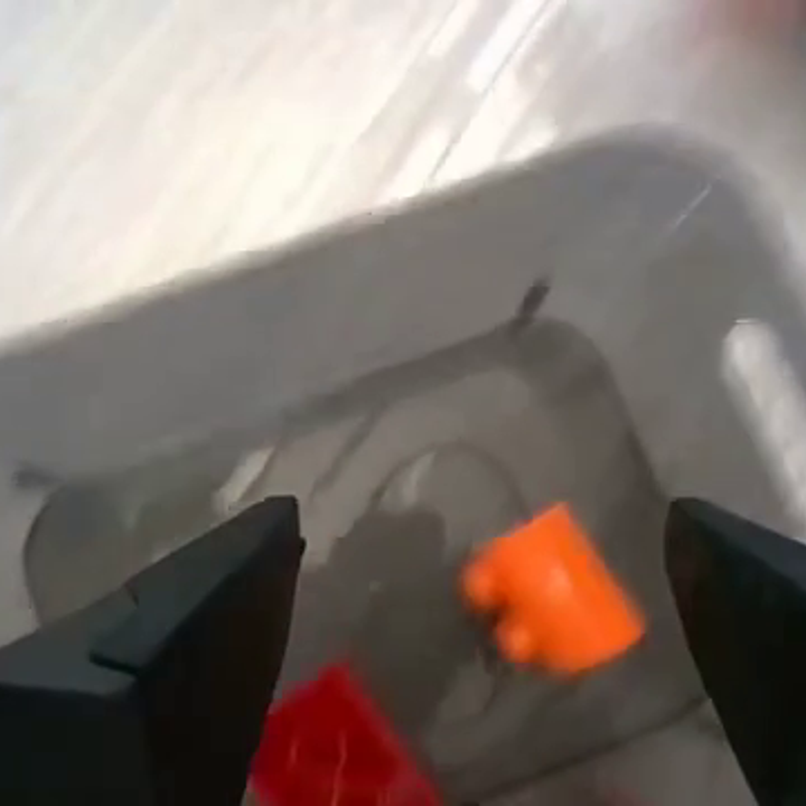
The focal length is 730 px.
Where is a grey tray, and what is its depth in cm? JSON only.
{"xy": [236, 361], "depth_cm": 21.4}
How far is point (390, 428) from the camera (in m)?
0.21
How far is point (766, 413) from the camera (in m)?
0.22
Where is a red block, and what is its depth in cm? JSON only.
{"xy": [339, 735], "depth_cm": 17.1}
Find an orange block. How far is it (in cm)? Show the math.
Location: (551, 587)
Endpoints: (508, 533), (593, 668)
Span in pixels = sqrt((593 - 508)^2 + (668 - 533)^2) = 160 px
Actual span ≈ 3.3 cm
Depth = focal length * actual span / span in pixels = 730 * 3.3 / 160 = 15.1 cm
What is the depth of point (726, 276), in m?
0.22
